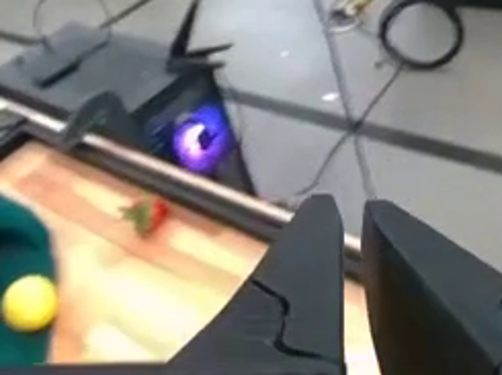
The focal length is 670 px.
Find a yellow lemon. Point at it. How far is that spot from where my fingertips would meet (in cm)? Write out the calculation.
Where the fingertips would meet: pixel (337, 226), depth ≈ 10.9 cm
Yellow lemon: pixel (29, 294), depth ≈ 55.8 cm
Forward = object depth - fingertip depth = 55.8 - 10.9 = 44.9 cm
Right of the fingertips ≈ -21.6 cm
Down from the fingertips ≈ 13.4 cm
Total distance = sqrt(forward^2 + right^2 + down^2) = sqrt(44.9^2 + (-21.6)^2 + 13.4^2) = 51.6 cm
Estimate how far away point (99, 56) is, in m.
1.415
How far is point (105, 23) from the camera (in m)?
3.305
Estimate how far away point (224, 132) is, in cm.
139.5
